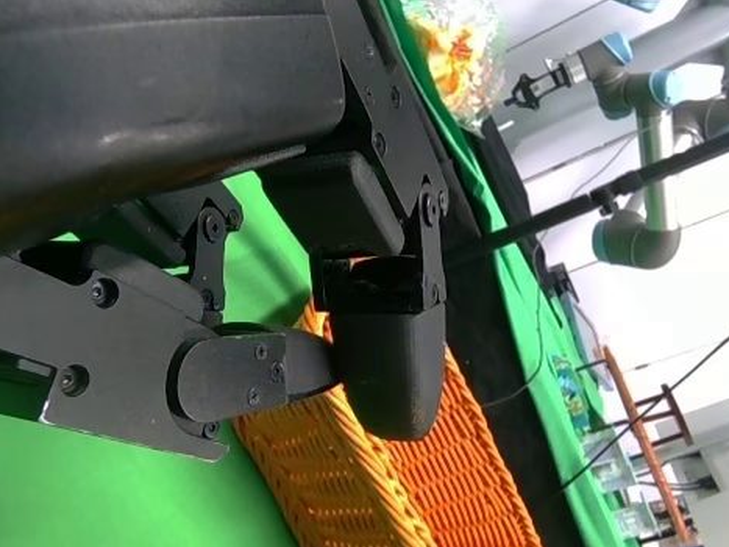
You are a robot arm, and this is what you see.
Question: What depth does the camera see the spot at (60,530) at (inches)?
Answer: 8.6 inches.

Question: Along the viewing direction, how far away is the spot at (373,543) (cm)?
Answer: 30.6 centimetres.

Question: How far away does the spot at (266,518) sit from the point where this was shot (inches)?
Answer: 12.9 inches.

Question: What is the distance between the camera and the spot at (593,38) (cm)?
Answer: 181.2 centimetres.

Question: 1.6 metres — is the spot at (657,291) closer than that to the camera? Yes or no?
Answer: No.

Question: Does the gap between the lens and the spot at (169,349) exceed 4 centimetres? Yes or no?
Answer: Yes.

